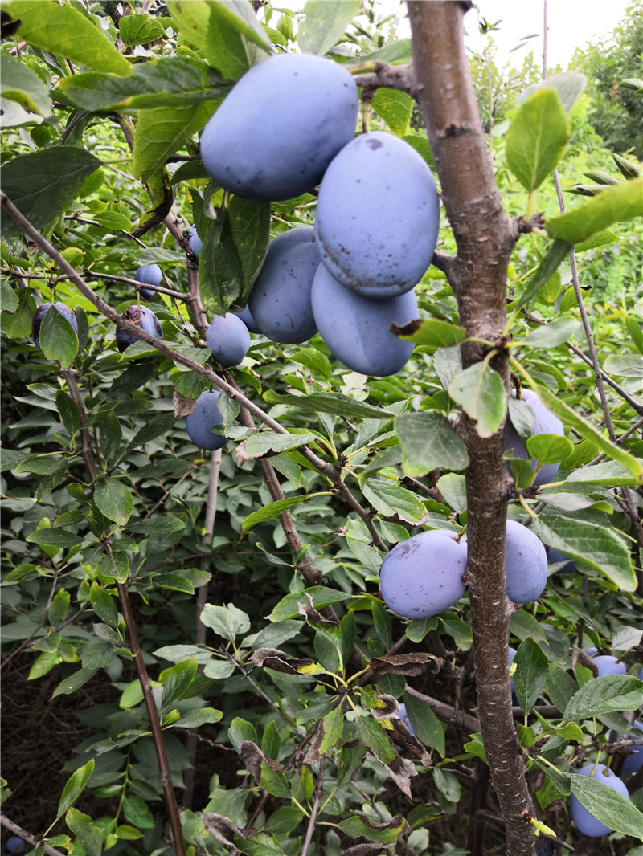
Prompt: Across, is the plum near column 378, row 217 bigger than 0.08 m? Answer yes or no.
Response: no

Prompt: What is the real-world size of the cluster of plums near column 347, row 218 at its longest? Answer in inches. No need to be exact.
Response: Somewhere around 4 in.

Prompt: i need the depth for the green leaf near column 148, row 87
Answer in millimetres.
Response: 263 mm.

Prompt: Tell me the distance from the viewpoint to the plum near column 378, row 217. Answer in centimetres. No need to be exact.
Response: The plum near column 378, row 217 sits about 26 cm away.

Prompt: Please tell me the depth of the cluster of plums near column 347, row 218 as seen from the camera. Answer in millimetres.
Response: I'd say 259 mm.

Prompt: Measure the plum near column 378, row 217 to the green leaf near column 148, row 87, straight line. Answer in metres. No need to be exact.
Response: Somewhere around 0.08 m.

